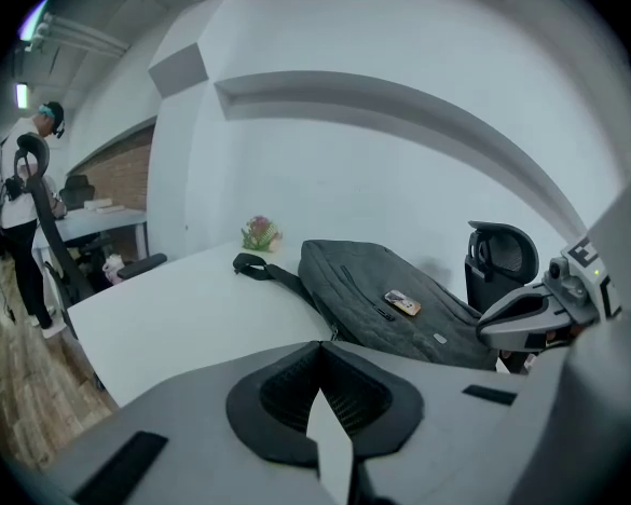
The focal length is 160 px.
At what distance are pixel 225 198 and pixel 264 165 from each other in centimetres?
27.0

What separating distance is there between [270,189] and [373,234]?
0.53 meters

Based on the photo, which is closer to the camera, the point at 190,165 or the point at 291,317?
the point at 291,317

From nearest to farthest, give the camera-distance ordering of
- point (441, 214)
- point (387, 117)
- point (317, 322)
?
point (317, 322) < point (387, 117) < point (441, 214)

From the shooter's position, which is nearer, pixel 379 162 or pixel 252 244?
pixel 252 244

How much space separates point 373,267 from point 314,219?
17.01 inches

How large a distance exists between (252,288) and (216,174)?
748 mm

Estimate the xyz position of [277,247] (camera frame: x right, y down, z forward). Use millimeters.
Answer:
(-127, -17, 540)

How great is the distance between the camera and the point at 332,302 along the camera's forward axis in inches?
8.73

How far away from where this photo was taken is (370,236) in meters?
0.73

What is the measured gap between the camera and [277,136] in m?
0.67

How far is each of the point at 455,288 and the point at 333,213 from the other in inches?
30.71

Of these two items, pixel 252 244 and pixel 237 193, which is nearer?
pixel 252 244

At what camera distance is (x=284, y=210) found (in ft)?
2.48

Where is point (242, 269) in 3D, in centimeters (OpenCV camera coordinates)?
(-16.6, 3.7, 35.0)

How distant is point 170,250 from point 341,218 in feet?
2.90

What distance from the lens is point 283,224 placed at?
77.4 cm

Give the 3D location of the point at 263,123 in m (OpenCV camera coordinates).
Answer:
(-0.249, -0.624, 0.657)

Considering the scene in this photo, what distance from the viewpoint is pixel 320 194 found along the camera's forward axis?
0.71 m

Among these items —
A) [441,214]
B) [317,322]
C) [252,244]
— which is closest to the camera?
[317,322]

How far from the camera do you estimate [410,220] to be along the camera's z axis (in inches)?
26.68

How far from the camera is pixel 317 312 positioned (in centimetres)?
27.8

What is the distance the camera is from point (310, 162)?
26.82 inches
